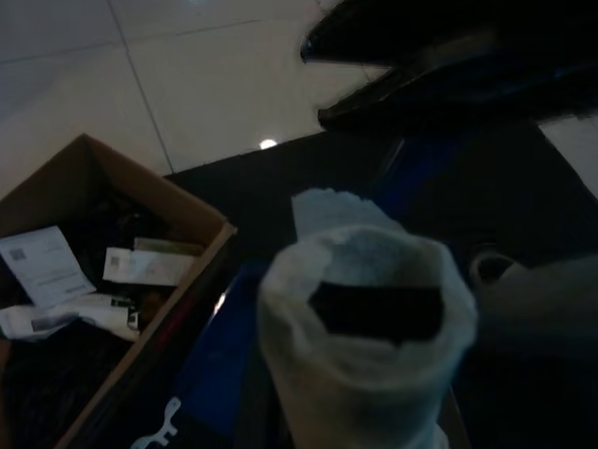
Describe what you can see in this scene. The photo is dim and shows a pale, hollow, wrapped-looking object standing out in front of a dark surface. To the left is a cardboard box holding papers and packets, and light floor tiles are visible behind it. Two dark, pointed shapes reach in from the top right.
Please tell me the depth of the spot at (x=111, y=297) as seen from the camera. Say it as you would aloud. fifty-six centimetres
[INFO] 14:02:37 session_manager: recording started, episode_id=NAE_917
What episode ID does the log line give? NAE_917
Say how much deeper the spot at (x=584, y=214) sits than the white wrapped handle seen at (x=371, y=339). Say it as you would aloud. seventy-three centimetres
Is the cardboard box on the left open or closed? It is open.
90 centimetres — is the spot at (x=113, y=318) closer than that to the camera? yes
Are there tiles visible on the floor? Yes, there are light-coloured tiles at the top left.
